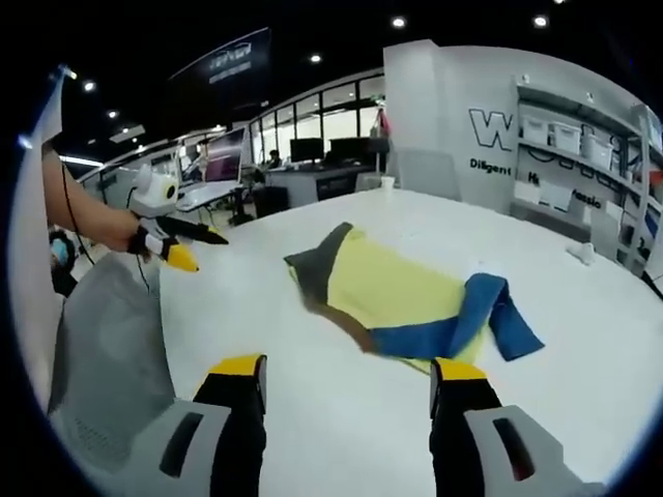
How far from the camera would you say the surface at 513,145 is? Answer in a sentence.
The surface at 513,145 sits 163.5 centimetres from the camera.
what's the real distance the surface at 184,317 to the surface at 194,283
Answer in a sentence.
In the real scene, the surface at 184,317 and the surface at 194,283 are separated by 12.1 centimetres, point to point.
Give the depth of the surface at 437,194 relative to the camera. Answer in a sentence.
The distance between the lens and the surface at 437,194 is 124.8 centimetres.
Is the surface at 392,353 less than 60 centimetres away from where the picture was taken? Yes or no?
yes
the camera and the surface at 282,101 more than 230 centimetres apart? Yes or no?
yes
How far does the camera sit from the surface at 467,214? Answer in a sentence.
In this image, the depth of the surface at 467,214 is roughly 77.7 centimetres.
